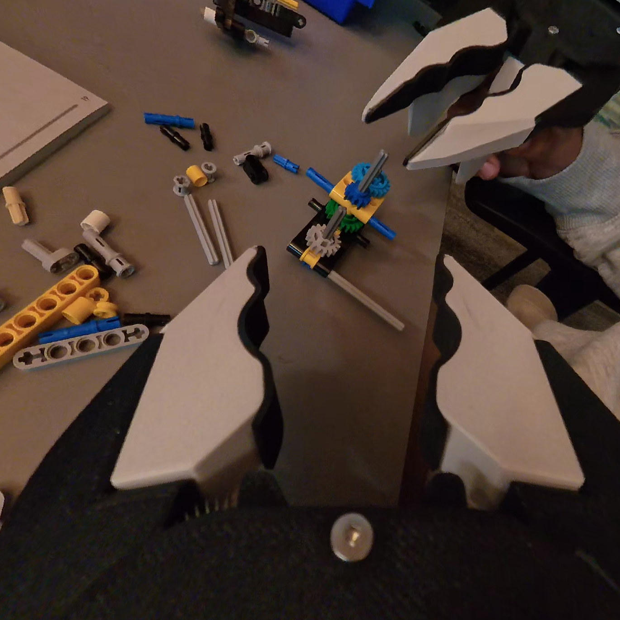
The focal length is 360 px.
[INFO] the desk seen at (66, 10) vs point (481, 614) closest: Point (481, 614)
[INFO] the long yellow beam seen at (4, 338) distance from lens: 13.8 centimeters
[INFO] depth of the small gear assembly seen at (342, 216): 16.2 centimeters
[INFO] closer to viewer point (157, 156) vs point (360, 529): Point (360, 529)
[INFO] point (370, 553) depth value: 5.1 centimeters
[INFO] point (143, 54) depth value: 22.2 centimeters
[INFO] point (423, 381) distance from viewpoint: 19.5 centimeters
